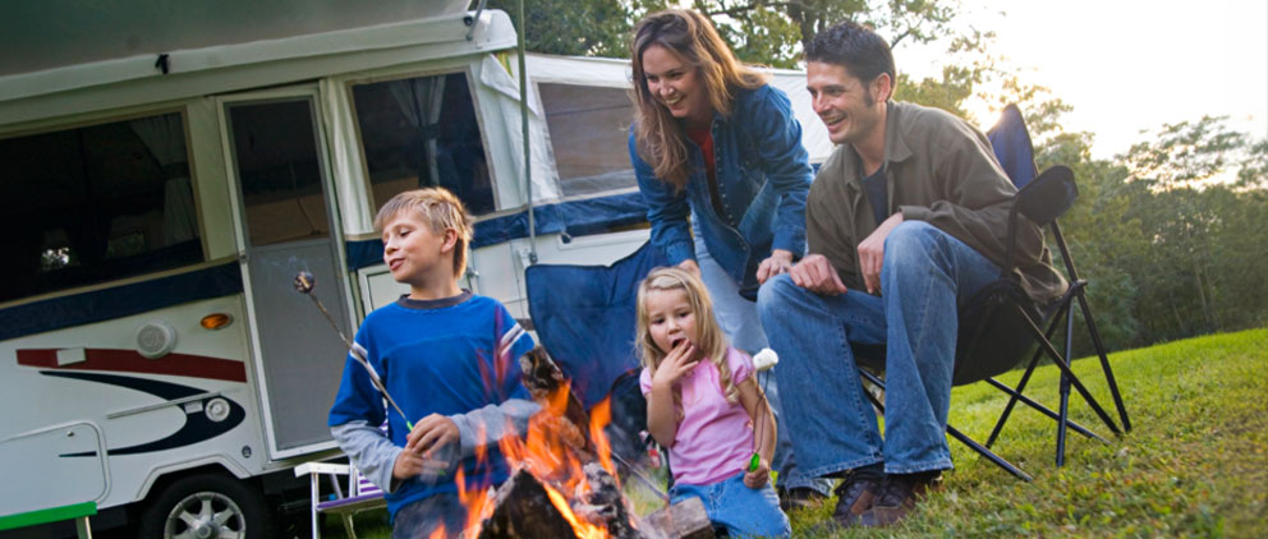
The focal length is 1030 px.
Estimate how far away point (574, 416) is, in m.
3.006
